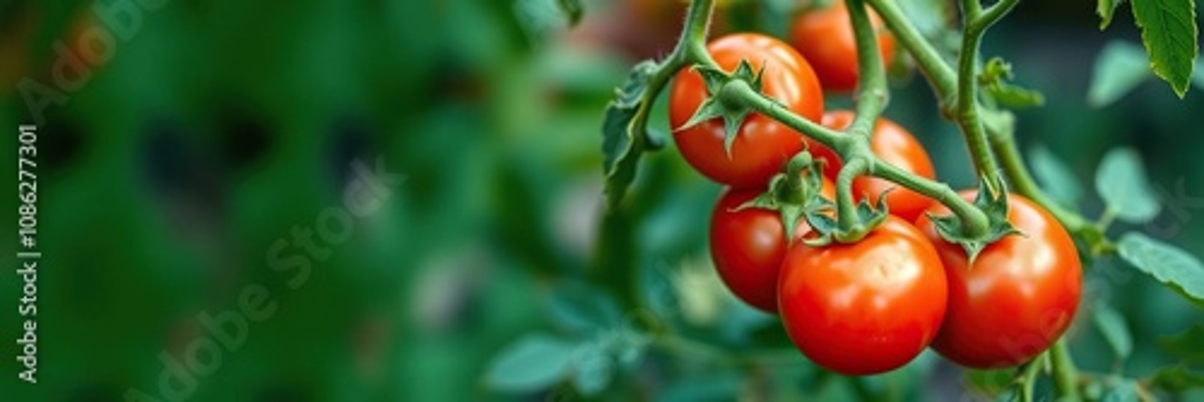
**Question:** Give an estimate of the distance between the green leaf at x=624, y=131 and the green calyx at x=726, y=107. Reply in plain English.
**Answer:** Estimated: 59 mm.

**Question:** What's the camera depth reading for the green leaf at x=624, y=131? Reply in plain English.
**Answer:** 992 mm, roughly.

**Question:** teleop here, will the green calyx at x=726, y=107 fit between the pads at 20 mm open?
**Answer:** nope

